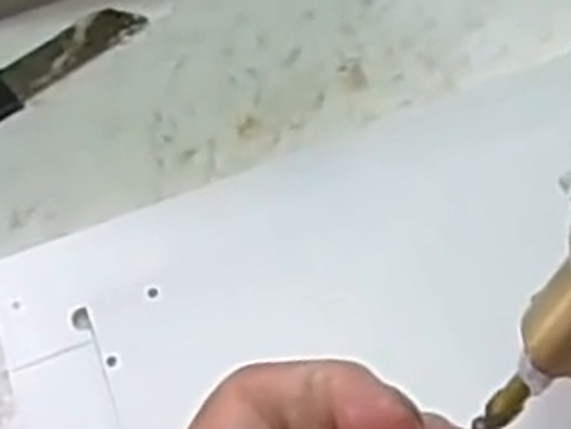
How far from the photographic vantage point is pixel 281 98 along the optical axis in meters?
0.415

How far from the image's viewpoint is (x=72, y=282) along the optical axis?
374 mm

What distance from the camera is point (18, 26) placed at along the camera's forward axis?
17.88 inches

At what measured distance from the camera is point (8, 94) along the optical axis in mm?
428

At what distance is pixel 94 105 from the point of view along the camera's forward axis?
0.422 m

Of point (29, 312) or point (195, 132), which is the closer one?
point (29, 312)

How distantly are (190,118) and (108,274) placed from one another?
70mm

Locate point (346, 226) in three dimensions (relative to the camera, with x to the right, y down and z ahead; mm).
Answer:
(20, 4, 381)

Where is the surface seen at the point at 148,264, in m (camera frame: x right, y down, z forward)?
(-0.043, 0.016, 0.375)

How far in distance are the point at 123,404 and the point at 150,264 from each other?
48 mm

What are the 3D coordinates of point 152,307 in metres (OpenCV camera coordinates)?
(-0.041, 0.029, 0.365)

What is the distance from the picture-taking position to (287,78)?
419 millimetres

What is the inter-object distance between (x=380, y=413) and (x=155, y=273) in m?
0.128

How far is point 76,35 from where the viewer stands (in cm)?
43.8

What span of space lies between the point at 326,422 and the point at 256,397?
0.018 metres

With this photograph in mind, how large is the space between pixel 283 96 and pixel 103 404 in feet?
0.422

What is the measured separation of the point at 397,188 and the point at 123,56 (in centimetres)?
11.6

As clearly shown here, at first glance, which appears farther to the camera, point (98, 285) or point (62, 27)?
point (62, 27)

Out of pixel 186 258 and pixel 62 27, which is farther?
pixel 62 27

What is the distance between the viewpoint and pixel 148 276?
0.373m

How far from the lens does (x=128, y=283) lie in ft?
1.220
